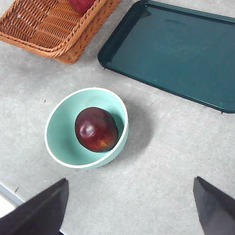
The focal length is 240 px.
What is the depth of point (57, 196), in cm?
10.5
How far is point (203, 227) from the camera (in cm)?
10.9
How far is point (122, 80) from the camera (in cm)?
41.3
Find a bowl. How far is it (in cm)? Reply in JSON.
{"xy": [57, 134], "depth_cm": 35.2}
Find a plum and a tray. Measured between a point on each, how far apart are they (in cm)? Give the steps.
Plum: pixel (95, 128), depth ≈ 32.0 cm
Tray: pixel (193, 53), depth ≈ 39.4 cm
Difference across the image ≈ 19.3 cm
Depth difference = 39.4 - 32.0 = 7.4 cm
Straight-line distance = sqrt(difference across the image^2 + depth difference^2) = sqrt(19.3^2 + 7.4^2) = 20.7 cm
